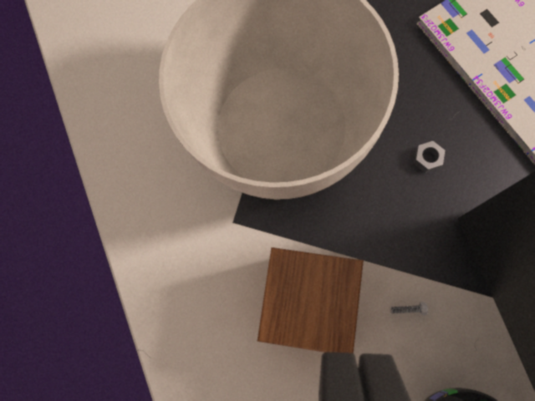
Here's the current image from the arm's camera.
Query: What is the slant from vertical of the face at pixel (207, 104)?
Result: 22°
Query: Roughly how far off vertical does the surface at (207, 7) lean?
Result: 1°
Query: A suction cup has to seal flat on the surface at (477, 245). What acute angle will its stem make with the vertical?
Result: 90°
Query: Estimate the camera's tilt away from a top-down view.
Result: 14°
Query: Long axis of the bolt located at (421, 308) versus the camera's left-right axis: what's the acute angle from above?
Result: 3°
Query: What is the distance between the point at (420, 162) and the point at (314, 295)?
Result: 13.5 centimetres
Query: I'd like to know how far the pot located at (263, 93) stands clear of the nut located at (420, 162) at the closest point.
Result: 4.4 centimetres
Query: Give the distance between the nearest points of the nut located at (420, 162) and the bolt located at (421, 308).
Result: 9.5 centimetres
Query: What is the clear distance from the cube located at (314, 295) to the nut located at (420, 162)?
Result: 9.1 centimetres
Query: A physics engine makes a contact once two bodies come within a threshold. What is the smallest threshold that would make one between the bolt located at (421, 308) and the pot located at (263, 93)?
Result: 9.6 centimetres
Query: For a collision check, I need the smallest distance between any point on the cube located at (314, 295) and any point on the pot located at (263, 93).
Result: 3.1 centimetres
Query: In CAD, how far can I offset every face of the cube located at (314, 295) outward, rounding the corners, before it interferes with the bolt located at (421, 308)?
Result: 2.8 centimetres
